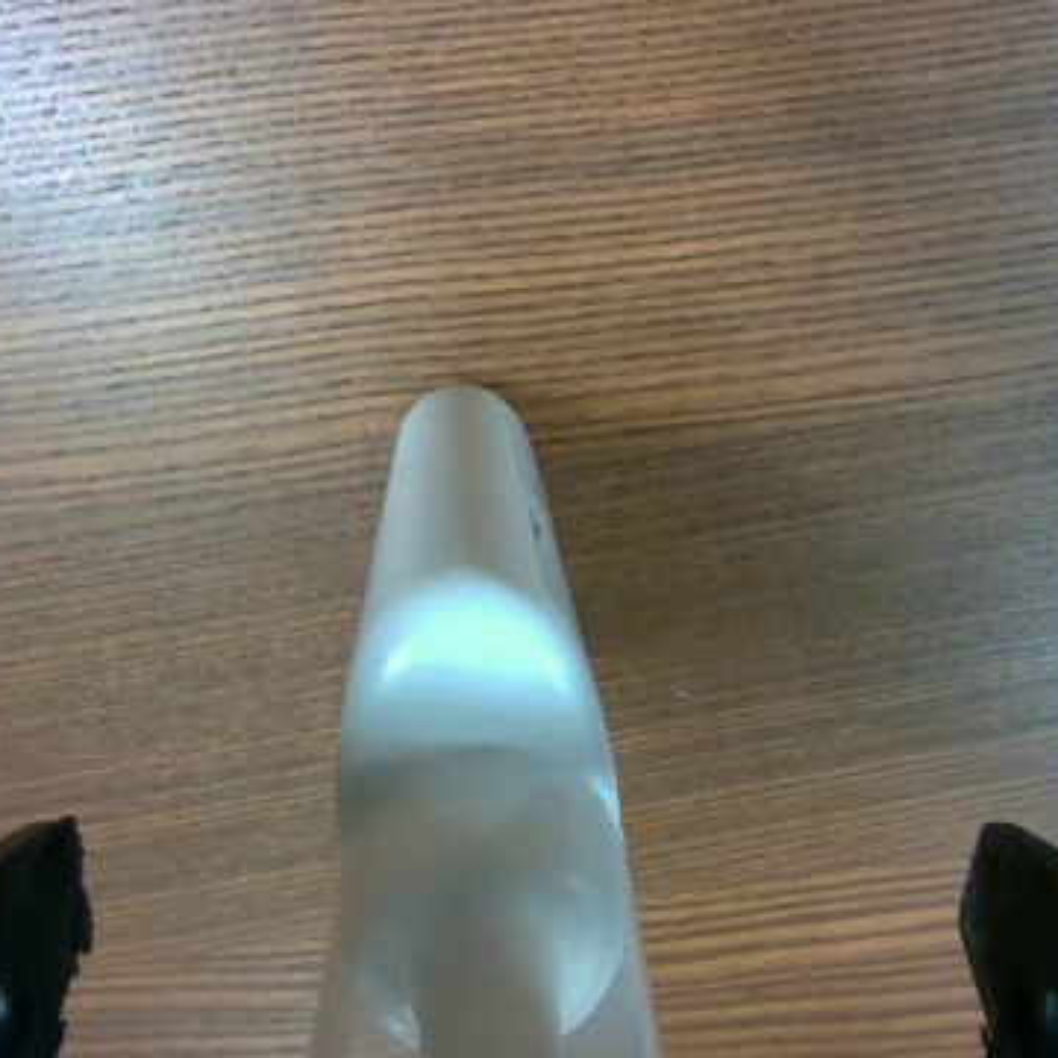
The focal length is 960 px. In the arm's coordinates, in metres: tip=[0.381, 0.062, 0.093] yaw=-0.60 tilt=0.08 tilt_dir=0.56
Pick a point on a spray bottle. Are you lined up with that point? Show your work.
Spray bottle: at (442, 724)
Going straight down, the gripper lands at: (512, 500)
Error right in the image ≈ -0.008 m
Error up in the image ≈ 0.012 m (measured in the arm's xy plane; from this camera angle, the point appears below the landing spot)
Image right, in the arm's axes = (cos(yaw), sin(yaw)) = (cos(-0.60), sin(-0.60)) = (0.825, -0.565)
Image up, in the arm's axes = (-sin(yaw), cos(yaw)) = (0.565, 0.825)
Move = error right × image right + error up × image up = -0.008 × (0.825, -0.565) + 0.012 × (0.565, 0.825) = (0.000, 0.014) m
Goal = tip + move = (0.381, 0.062) + (0.000, 0.014) = (0.381, 0.076) m
Distance to move = √(0.000² + 0.014²) = 0.014 m
Lined up (within 0.02 m)? 0.014 < 0.02, so yes
